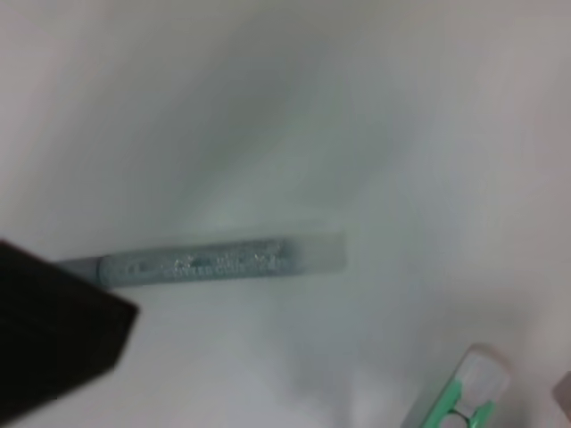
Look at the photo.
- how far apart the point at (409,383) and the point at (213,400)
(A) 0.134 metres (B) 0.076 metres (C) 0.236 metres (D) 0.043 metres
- (B) 0.076 metres
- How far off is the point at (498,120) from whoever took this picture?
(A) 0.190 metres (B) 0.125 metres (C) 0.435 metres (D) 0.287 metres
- (A) 0.190 metres
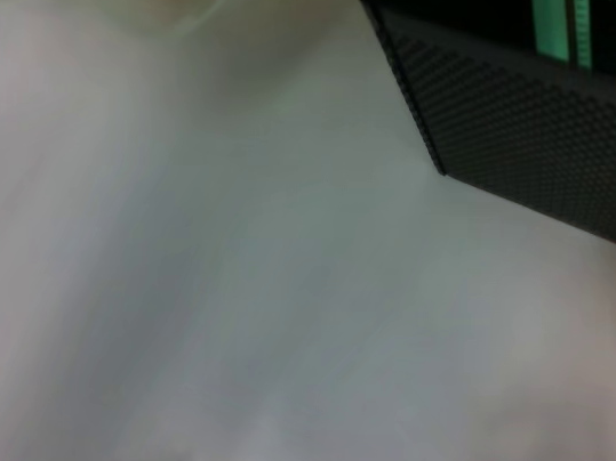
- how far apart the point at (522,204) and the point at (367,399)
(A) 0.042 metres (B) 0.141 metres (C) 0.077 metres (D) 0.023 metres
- (C) 0.077 metres
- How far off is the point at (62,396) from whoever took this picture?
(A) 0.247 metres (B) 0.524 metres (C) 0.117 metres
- (A) 0.247 metres
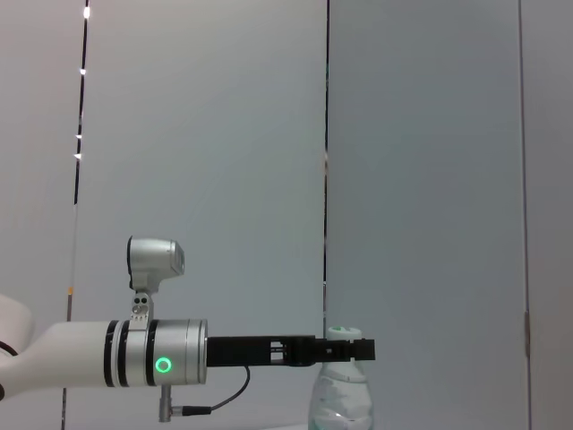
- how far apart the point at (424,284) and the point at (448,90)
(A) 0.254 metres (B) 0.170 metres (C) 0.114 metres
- (A) 0.254 metres
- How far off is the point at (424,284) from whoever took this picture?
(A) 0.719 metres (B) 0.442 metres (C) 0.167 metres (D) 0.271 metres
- (A) 0.719 metres
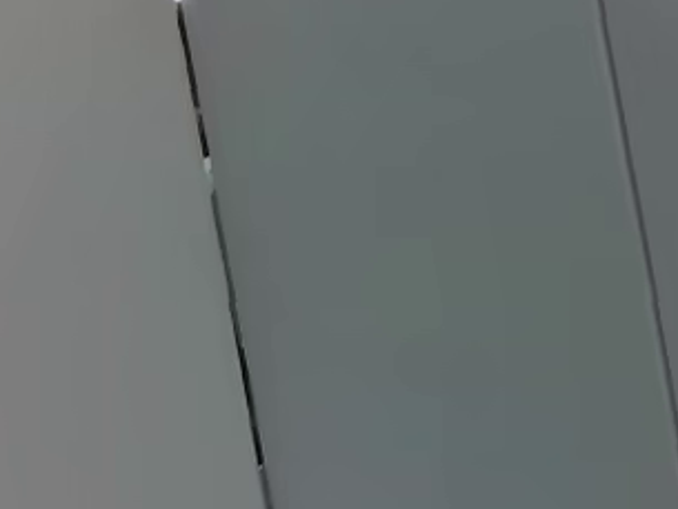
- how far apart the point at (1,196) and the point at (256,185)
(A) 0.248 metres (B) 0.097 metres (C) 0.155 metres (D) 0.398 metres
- (C) 0.155 metres
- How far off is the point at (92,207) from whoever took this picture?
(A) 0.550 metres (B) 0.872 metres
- (B) 0.872 metres
